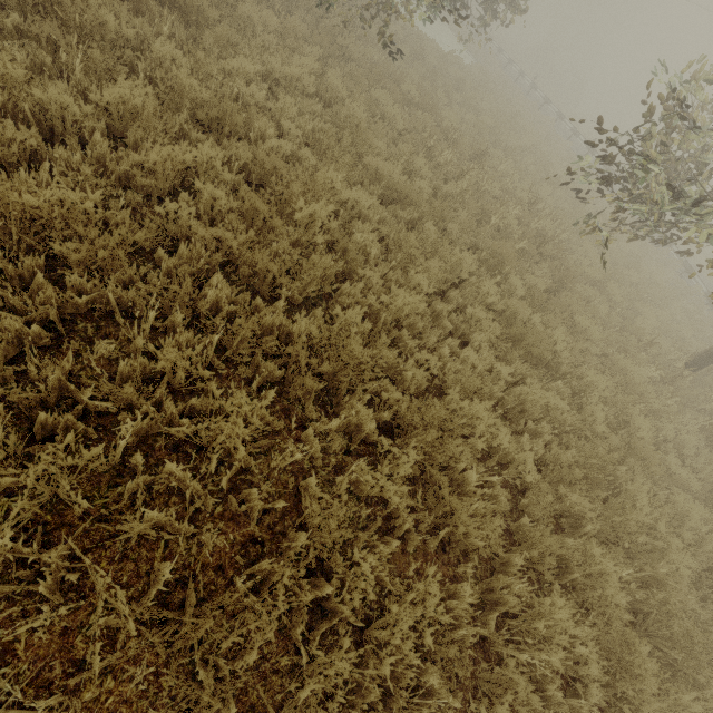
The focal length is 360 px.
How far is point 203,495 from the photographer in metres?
2.75

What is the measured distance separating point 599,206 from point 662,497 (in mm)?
16017

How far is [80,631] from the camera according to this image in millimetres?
2102

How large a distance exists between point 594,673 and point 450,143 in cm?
1084

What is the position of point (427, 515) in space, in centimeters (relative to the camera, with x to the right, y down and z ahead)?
(70, 158, 355)

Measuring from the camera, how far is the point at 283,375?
3721 mm

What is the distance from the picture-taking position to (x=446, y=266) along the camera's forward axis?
5.84m

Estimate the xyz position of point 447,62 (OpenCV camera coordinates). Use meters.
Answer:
(4.28, -13.83, 16.80)

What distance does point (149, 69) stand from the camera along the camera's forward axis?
4.92m

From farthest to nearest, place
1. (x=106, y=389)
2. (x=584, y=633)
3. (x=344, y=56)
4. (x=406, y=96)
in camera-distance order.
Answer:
(x=406, y=96) > (x=344, y=56) > (x=584, y=633) > (x=106, y=389)

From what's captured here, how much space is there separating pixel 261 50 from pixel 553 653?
33.6 feet

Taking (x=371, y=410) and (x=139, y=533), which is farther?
(x=371, y=410)

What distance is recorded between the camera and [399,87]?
10641mm

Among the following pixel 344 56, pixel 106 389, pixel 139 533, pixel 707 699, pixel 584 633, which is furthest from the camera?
pixel 344 56

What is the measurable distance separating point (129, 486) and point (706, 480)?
904 centimetres

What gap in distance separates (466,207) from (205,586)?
810 cm

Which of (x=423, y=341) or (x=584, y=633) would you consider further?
(x=423, y=341)

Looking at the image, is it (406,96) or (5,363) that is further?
(406,96)

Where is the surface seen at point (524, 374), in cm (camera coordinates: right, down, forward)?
(263, 29, 559)

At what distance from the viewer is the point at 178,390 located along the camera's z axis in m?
3.11

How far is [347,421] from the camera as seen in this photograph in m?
3.52
